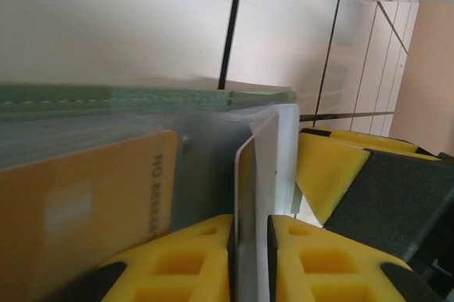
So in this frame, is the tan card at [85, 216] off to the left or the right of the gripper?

left

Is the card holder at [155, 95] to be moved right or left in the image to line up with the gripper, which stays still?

right

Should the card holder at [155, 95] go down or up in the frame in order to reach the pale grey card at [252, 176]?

down

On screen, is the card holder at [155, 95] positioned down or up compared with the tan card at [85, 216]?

up

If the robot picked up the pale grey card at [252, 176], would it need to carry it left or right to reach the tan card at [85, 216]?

left

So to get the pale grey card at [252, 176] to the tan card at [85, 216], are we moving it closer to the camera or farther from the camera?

closer

